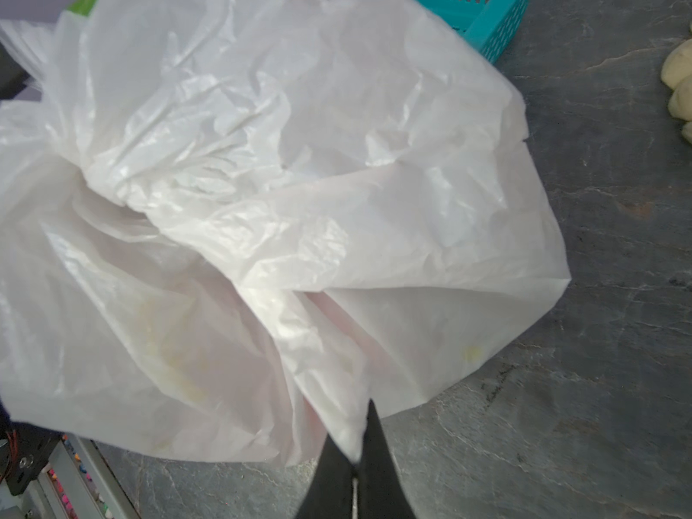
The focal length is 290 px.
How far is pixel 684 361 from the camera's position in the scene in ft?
0.571

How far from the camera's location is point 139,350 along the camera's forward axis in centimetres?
8.7

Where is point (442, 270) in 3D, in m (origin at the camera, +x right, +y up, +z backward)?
(0.026, -0.003, -0.079)

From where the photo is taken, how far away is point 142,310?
0.087 m

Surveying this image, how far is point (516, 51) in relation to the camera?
0.280 meters

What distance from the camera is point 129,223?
8.8 cm

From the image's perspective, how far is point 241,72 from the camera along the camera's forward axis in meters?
0.075

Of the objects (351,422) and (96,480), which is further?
(96,480)

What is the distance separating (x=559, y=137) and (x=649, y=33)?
0.117 metres

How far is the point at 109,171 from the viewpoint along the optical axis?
7.4 centimetres

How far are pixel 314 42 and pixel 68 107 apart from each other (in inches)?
2.63

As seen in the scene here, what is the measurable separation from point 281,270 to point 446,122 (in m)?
0.060

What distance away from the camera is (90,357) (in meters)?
0.088

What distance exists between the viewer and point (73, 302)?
86 mm

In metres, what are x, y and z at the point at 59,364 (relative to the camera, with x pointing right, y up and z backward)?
(-0.082, -0.028, -0.086)

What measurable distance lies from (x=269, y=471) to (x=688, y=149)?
397mm

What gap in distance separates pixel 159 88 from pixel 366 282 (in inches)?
2.79

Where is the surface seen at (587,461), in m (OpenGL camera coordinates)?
(0.148, -0.115, -0.178)

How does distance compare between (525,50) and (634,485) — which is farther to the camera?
(525,50)

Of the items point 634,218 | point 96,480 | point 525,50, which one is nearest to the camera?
point 634,218

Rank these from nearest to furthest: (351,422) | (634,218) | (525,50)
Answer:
(351,422), (634,218), (525,50)

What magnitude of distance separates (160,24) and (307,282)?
2.99 inches

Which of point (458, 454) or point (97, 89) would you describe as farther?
point (458, 454)
